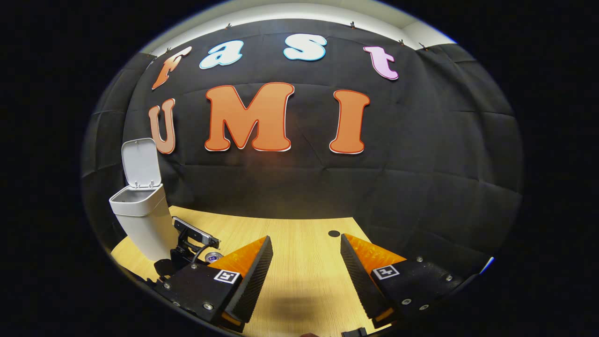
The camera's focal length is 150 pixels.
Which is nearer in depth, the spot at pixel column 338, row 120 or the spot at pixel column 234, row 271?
The spot at pixel column 234, row 271
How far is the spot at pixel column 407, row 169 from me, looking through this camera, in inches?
Roughly 24.0 inches
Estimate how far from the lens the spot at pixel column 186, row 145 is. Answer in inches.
Roughly 20.2 inches
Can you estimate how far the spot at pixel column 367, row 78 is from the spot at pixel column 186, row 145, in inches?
Roughly 33.9 inches
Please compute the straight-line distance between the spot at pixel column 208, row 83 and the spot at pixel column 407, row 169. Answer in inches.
Roughly 40.6 inches
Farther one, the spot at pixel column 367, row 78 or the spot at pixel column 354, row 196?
The spot at pixel column 354, row 196
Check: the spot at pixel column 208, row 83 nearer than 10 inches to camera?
No
